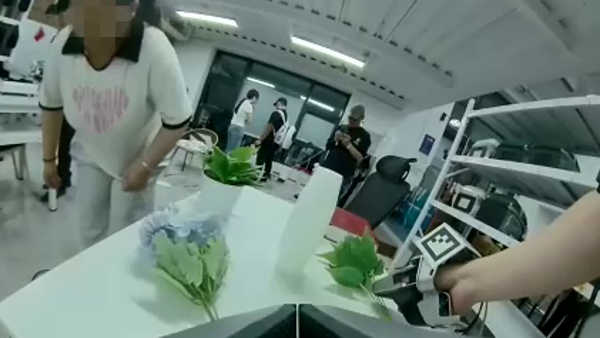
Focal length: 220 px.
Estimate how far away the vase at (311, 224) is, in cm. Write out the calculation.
Actual size ≈ 7.1 cm
Edges: (289, 214), (325, 230)
Apparent size = √((325 − 289)² + (230 − 214)²) = 39 px
Depth = focal length × actual size ÷ apparent size = 220 × 7.1 ÷ 39 = 40.1 cm
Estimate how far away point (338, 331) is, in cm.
7.6
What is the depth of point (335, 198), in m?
0.370
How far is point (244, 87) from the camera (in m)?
4.662
